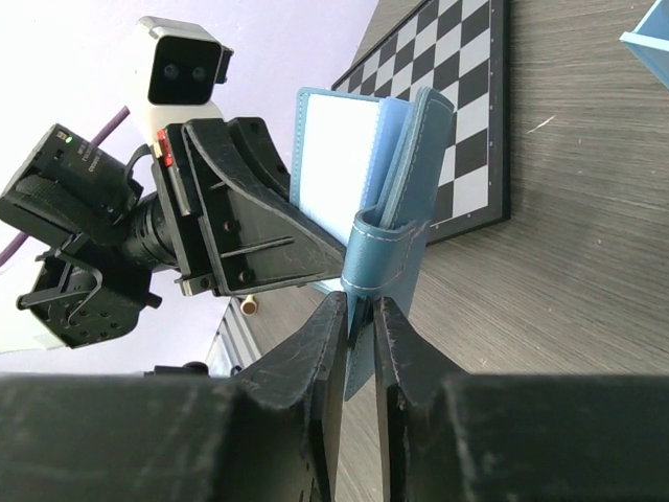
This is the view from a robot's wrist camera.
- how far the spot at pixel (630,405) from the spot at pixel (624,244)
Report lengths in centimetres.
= 27
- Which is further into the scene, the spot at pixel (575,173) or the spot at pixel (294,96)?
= spot at pixel (294,96)
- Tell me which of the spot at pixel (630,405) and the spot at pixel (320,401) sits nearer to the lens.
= spot at pixel (630,405)
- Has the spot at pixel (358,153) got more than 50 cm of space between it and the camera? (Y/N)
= N
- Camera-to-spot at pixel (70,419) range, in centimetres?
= 3
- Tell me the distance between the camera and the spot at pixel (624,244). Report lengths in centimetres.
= 26
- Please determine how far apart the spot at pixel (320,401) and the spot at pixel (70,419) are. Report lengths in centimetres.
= 5
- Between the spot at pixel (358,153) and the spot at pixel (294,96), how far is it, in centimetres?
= 59
